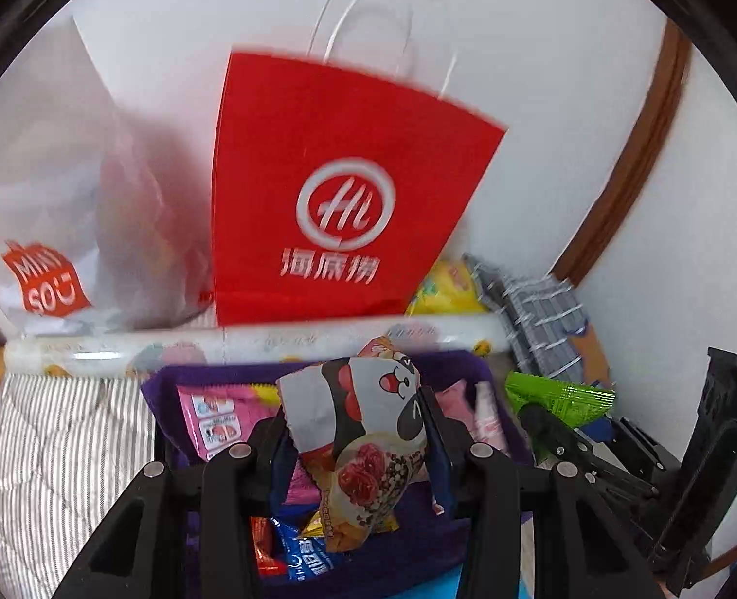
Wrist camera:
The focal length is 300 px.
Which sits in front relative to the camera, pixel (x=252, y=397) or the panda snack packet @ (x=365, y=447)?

I'd say the panda snack packet @ (x=365, y=447).

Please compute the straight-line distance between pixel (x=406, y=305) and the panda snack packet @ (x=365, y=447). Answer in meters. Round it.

That's roughly 0.29m.

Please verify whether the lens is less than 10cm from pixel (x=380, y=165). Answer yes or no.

no

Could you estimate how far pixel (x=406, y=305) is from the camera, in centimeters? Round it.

Roughly 36cm from the viewpoint.

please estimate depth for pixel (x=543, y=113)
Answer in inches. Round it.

I'd estimate 13in.

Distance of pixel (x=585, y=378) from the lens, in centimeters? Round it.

40cm.

